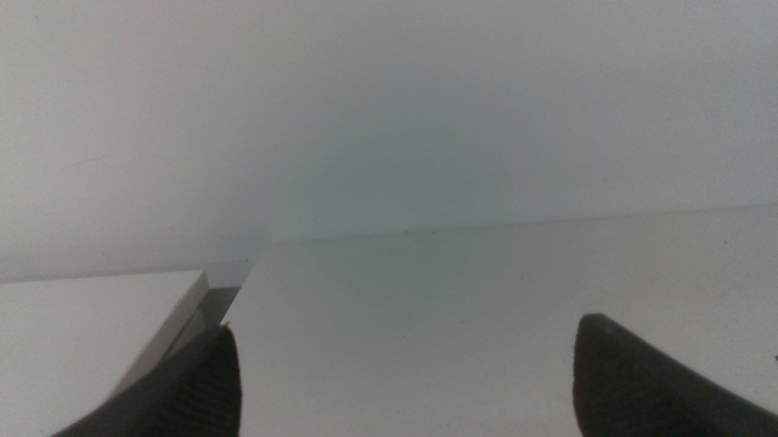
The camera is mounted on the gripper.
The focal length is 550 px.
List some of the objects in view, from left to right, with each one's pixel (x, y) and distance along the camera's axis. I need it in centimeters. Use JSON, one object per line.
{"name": "white cabinet", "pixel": [68, 346], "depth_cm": 51.0}
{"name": "white cabinet", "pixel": [456, 333], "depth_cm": 46.9}

